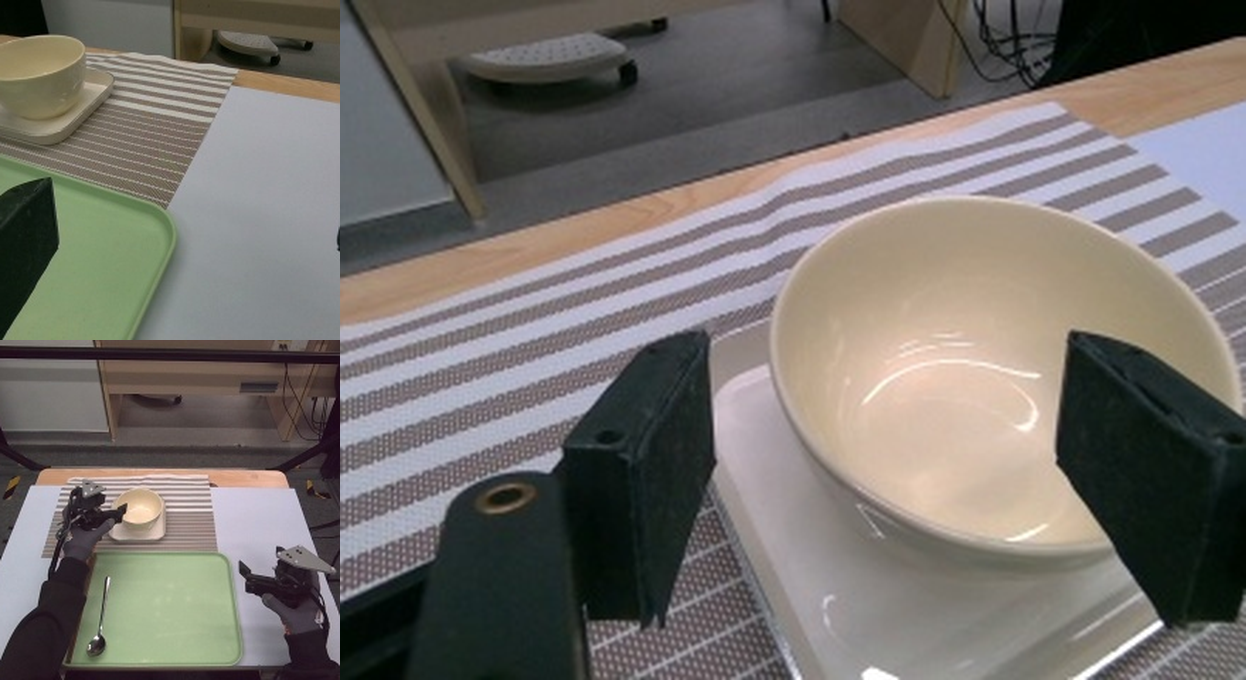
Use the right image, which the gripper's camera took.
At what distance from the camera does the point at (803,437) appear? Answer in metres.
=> About 0.147 m.
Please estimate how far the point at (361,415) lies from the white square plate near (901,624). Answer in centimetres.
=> About 20.9 cm.
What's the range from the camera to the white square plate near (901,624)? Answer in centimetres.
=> About 17.7 cm.
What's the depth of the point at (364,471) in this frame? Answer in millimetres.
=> About 220 mm.
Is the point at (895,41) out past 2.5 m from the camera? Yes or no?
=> No.
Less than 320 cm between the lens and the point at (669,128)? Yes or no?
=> Yes.
